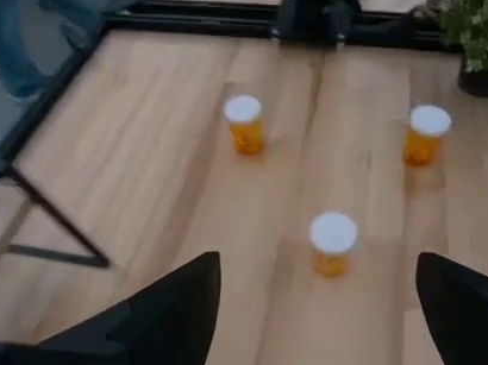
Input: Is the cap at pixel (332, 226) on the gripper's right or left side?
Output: right
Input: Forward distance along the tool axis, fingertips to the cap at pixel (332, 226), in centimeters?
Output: ~24.8 cm
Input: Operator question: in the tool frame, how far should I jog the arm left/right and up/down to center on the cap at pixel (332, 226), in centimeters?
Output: 3.1 cm to the right, then 9.1 cm down
